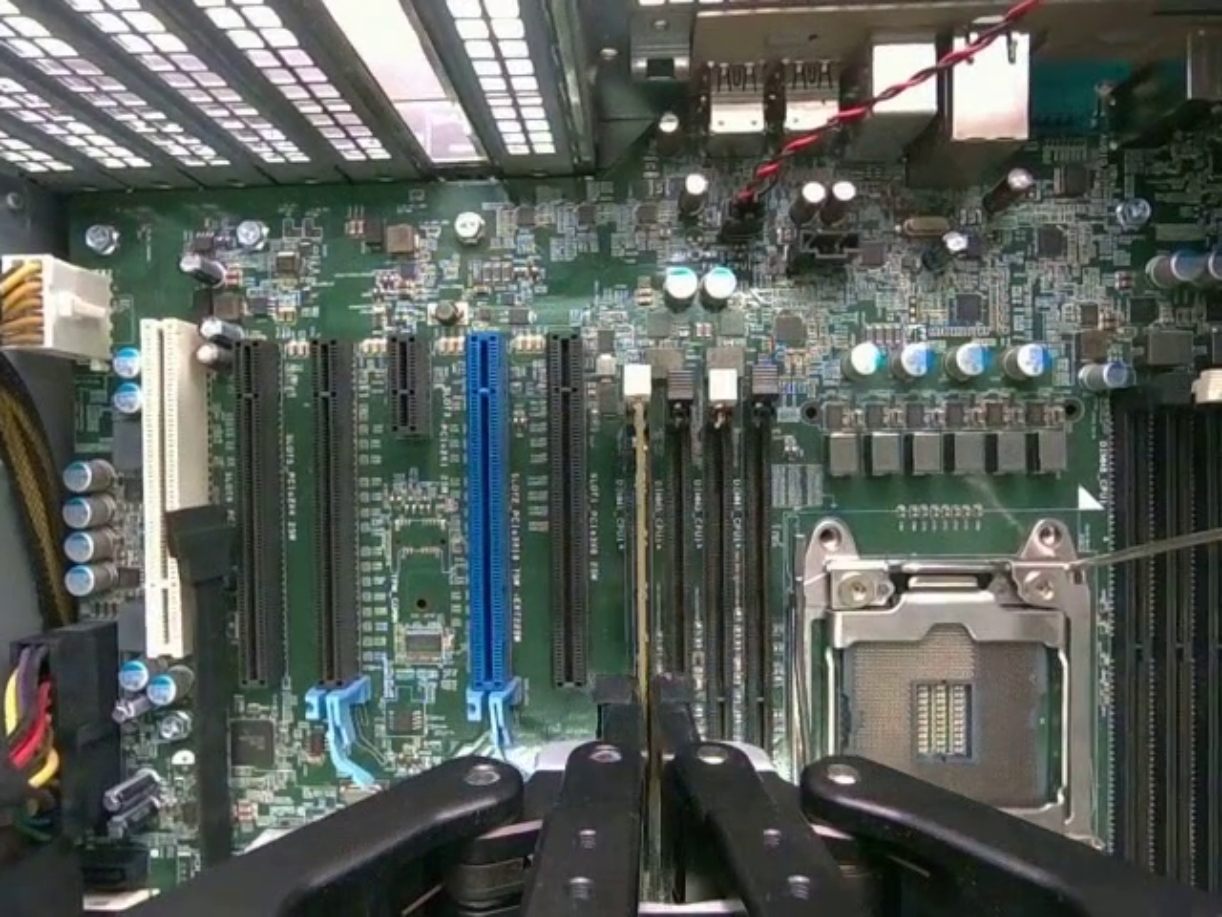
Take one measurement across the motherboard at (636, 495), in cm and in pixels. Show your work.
True span ~ 27.3 cm
Endpoints: (119, 495), (1158, 495)
Apparent span = 1158 - 119 = 1039 px
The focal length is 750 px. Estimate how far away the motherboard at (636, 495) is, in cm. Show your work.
Distance = focal length * true span / apparent span = 750 * 27.3 / 1039 = 19.7 cm
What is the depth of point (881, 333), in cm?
19.4
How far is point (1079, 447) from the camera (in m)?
0.192
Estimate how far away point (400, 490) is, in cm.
20.0
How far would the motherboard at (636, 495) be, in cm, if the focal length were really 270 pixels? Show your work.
Distance = focal length * true span / apparent span = 270 * 27.3 / 1039 = 7.1 cm
